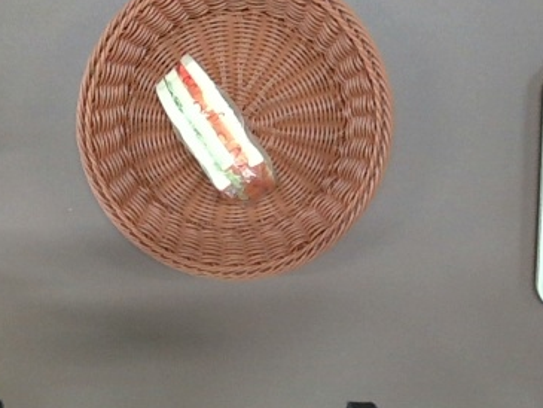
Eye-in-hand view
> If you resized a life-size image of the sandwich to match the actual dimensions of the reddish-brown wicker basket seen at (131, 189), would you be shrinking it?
no
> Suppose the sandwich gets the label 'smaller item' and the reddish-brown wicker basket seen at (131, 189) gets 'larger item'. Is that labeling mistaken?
no
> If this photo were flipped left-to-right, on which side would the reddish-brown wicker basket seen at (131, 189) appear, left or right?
right
